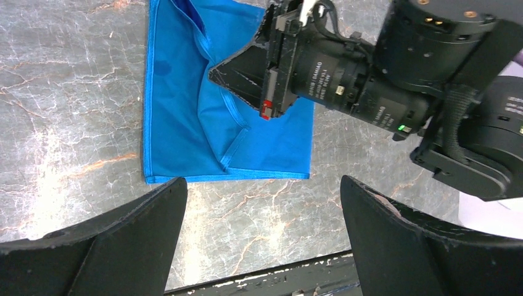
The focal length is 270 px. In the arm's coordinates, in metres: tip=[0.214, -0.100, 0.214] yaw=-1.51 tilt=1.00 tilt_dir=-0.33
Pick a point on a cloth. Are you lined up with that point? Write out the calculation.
Cloth: pixel (211, 142)
Spot straight below the gripper: (177, 166)
Offset right in the picture ~ 0.045 m
Offset up in the picture ~ 0.029 m
Picture right, in the arm's axes = (cos(yaw), sin(yaw)) = (cos(-1.51), sin(-1.51)) = (0.061, -0.998)
Picture up, in the arm's axes = (-sin(yaw), cos(yaw)) = (0.998, 0.061)
Move = offset right * picture right + offset up * picture up = 0.045 * (0.061, -0.998) + 0.029 * (0.998, 0.061) = (0.032, -0.043) m
New position = tip + move = (0.214, -0.100) + (0.032, -0.043) = (0.246, -0.143) m
Length of the move = sqrt(0.032**2 + (-0.043)**2) = 0.054 m
Lined up (within 0.02 m)? 0.054 >= 0.02, so no
